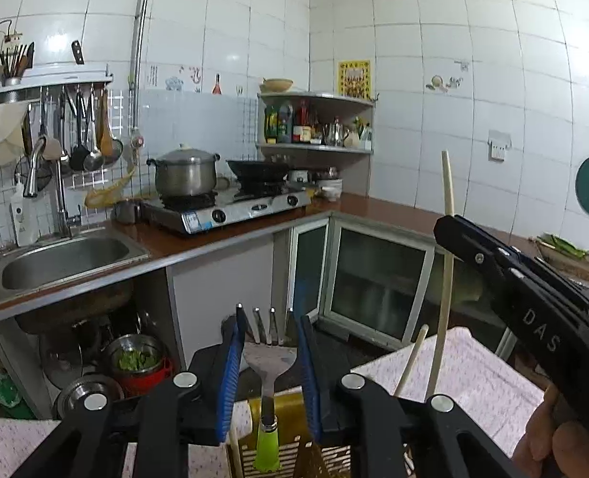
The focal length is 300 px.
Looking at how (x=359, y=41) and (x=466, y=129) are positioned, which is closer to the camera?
(x=466, y=129)

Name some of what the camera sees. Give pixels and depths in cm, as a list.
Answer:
- green-handled fork (269, 379): 11.2 cm

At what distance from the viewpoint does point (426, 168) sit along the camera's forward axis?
5.453ft

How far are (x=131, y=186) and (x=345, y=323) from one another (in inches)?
51.47

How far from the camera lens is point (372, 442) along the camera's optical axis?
0.053 m

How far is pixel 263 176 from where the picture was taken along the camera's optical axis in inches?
52.77

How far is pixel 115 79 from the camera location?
0.982m

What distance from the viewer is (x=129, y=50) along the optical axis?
0.980m

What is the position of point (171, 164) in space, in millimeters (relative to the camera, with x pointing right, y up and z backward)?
(-436, 275, -978)

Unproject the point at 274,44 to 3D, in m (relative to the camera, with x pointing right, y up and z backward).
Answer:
(-0.104, 1.292, -1.647)

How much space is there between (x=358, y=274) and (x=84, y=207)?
134.0 cm

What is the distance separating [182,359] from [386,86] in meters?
1.890

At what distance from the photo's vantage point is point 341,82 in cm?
184.9

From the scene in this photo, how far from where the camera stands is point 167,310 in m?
0.897

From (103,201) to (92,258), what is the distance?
0.286m

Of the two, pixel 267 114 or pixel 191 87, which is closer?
pixel 191 87

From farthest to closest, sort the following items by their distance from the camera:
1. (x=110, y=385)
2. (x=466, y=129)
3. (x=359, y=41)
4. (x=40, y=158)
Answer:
(x=359, y=41), (x=466, y=129), (x=110, y=385), (x=40, y=158)

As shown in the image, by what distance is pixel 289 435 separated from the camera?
199 millimetres
